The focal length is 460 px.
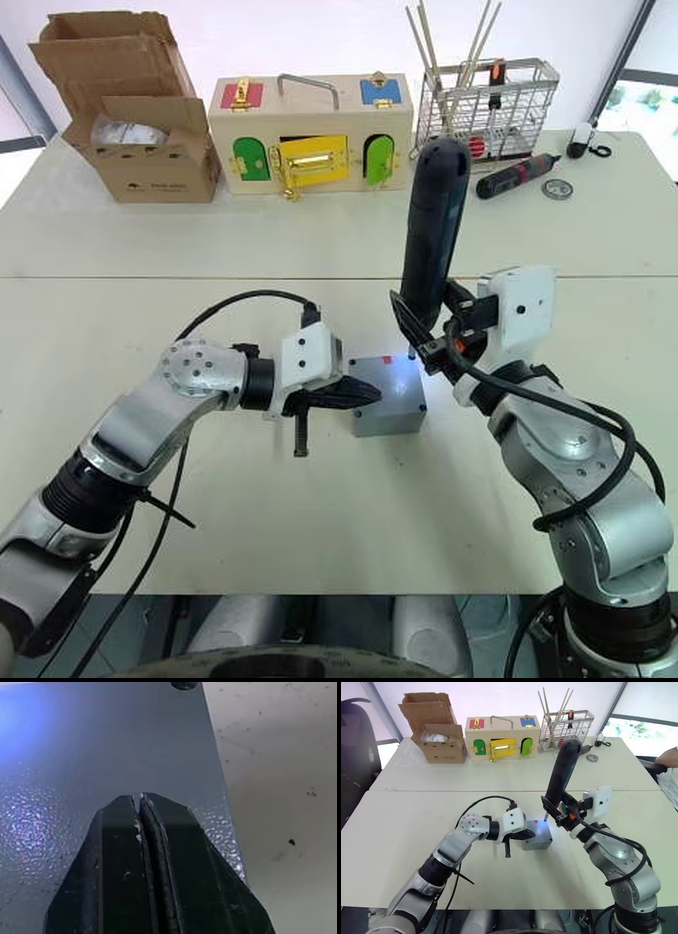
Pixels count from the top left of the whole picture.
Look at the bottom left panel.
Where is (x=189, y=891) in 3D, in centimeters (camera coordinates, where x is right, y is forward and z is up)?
(0.3, 6.8, -1.2)

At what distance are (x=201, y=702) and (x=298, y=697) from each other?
95 mm

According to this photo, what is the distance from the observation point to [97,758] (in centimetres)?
11.6

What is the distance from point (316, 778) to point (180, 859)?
124 millimetres

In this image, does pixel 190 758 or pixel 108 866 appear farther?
pixel 190 758

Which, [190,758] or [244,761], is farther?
[244,761]

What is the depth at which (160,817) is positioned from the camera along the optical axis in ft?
0.29

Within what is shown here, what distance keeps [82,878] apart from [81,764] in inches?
1.83

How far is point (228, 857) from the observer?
0.311ft

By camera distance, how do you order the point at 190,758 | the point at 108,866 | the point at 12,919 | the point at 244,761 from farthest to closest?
the point at 244,761, the point at 190,758, the point at 12,919, the point at 108,866

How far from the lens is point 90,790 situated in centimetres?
11.0

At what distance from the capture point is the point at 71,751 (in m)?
0.12

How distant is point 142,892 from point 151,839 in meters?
0.02

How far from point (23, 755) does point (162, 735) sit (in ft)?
0.12

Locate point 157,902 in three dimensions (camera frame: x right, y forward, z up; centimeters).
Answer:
(-0.2, 7.0, -1.4)

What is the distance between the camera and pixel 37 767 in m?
0.11

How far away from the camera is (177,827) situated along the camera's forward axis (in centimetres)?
8.2

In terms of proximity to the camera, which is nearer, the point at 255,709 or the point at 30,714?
the point at 30,714

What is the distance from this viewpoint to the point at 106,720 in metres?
0.12

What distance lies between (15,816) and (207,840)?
0.159ft

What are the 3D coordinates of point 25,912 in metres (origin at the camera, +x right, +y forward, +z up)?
(-0.029, 0.092, -0.021)

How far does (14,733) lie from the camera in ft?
0.39

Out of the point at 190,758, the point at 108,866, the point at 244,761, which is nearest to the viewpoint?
the point at 108,866
